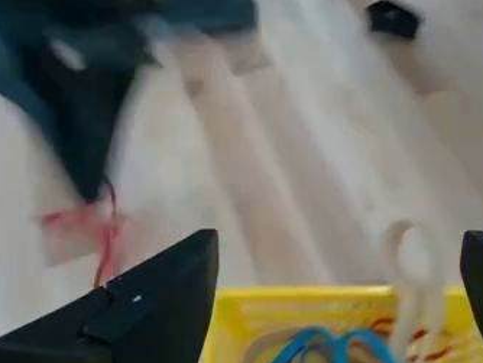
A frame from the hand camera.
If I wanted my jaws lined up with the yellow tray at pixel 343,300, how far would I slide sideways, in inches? right: 0.6
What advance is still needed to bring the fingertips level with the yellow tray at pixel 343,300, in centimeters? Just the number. 12.1
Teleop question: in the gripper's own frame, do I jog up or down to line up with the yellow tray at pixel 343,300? down
